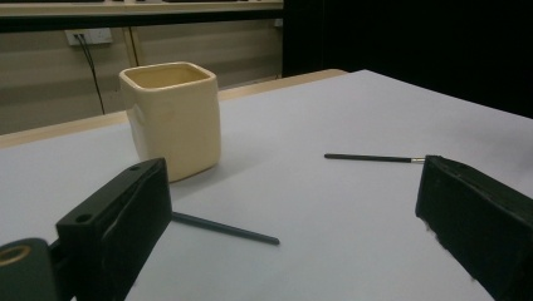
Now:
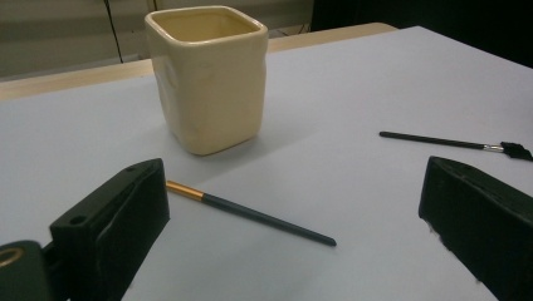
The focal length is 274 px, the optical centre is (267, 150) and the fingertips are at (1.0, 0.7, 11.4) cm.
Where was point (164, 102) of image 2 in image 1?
[136, 141]
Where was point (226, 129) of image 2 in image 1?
[189, 158]
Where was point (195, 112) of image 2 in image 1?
[160, 144]
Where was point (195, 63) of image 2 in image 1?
[158, 104]
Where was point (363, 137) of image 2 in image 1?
[311, 159]
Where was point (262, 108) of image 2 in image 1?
[219, 140]
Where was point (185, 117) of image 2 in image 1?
[152, 149]
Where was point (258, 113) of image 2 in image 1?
[216, 144]
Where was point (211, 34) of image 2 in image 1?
[175, 83]
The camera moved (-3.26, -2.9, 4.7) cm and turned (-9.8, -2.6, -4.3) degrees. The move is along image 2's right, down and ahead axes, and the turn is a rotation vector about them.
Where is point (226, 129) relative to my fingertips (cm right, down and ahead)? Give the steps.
Match in image 1: (189, 158)
Lens distortion: small
Corrected for the turn = (189, 158) rotated by (9.8, 2.6, 4.3) degrees = (203, 106)
Parallax in x = 203 − 226 = -23 px
Pixels from centre = 203 − 267 = -64 px
Depth = (focal length × move right − pixels from centre × move ahead) / parallax = (274 × (-3.26) − (-64) × 4.7) / (-23) = (-893.24 − (-300.8)) / (-23) = -592.44 / (-23) = 25.8 cm
Right of the camera = (x − centre x) × depth / focal length = (226 − 267) × 25.8 / 274 = -3.9 cm
Down from the camera = (y − centre y) × depth / focal length = (129 − 150) × 25.8 / 274 = -2.0 cm
From the fingertips = (right, down, depth) − fingertips = (-3.9, -2.0, 25.8) − (1.0, 0.7, 11.4) = (-4.9, -2.7, 14.4) cm
Between the fingers? no
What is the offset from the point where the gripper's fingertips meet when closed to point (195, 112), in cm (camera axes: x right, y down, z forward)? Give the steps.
Match in image 1: (160, 144)
Lens distortion: small
Corrected for the turn = (160, 144) rotated by (9.8, 2.6, 4.3) degrees = (175, 89)
Parallax in y = 89 − 112 = -23 px
Pixels from centre = 89 − 150 = -61 px
Depth = (focal length × move down − pixels from centre × move ahead) / parallax = (274 × (-2.9) − (-61) × 4.7) / (-23) = (-794.6 − (-286.7)) / (-23) = -507.9 / (-23) = 22.1 cm
Right of the camera = (x − centre x) × depth / focal length = (195 − 267) × 22.1 / 274 = -5.8 cm
Down from the camera = (y − centre y) × depth / focal length = (112 − 150) × 22.1 / 274 = -3.1 cm
From the fingertips = (right, down, depth) − fingertips = (-5.8, -3.1, 22.1) − (1.0, 0.7, 11.4) = (-6.8, -3.8, 10.7) cm
Between the fingers? no
